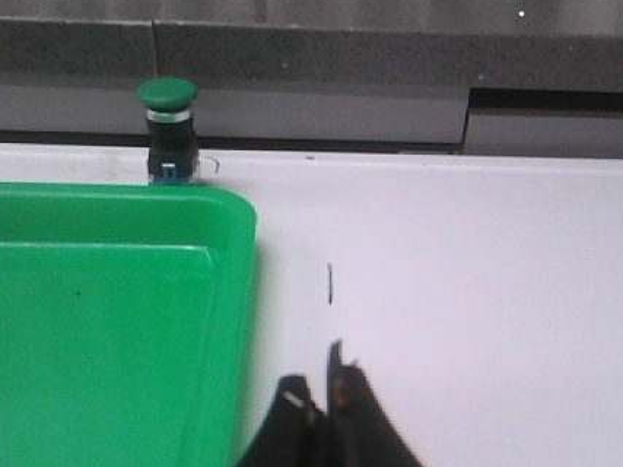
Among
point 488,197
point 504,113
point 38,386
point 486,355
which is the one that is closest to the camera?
point 38,386

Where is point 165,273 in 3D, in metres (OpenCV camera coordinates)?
(-0.082, 0.023, 0.405)

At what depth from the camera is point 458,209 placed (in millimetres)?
481

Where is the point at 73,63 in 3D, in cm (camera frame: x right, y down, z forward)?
(-16.6, -11.9, 50.3)

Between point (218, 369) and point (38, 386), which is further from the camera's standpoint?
point (38, 386)

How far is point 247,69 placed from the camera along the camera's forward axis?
0.508 metres

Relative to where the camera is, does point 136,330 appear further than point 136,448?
Yes

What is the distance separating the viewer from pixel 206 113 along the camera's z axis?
0.537 metres

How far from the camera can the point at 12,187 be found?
42.1 centimetres

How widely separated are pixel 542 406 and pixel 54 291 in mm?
254

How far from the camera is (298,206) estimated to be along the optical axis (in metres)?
0.477

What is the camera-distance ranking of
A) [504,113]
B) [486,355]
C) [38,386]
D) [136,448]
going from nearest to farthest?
1. [136,448]
2. [38,386]
3. [486,355]
4. [504,113]

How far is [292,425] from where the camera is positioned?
9.4cm

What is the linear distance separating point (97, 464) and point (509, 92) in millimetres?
388

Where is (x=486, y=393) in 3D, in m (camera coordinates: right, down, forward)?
(0.081, 0.074, 0.335)

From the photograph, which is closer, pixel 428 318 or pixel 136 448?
pixel 136 448

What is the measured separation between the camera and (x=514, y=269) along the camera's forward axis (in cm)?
42.2

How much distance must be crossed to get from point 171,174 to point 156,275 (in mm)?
81

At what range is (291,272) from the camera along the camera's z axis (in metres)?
0.413

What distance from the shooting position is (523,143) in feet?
1.809

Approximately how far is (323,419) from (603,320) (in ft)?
1.068

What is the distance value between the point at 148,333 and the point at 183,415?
0.060 m

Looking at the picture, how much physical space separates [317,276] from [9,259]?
0.175 meters
